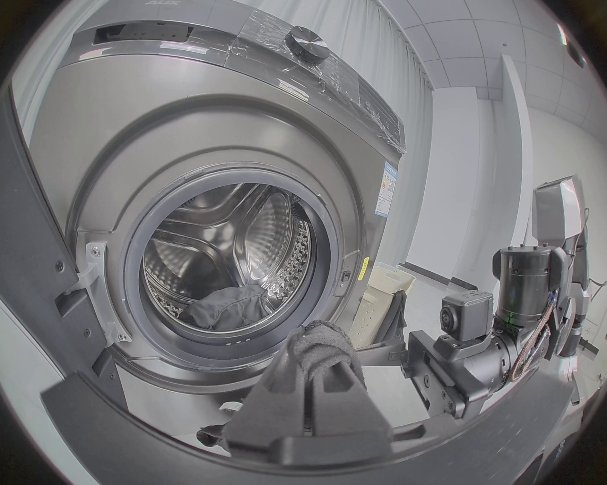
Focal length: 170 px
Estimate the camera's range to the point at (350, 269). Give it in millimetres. 335 mm
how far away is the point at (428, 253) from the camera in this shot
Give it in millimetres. 1977 mm
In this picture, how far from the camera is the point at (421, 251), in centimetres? 204 cm
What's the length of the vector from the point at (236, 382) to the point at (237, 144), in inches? 16 in
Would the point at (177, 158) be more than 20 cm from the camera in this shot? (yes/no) no
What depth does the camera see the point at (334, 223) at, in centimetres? 27 cm
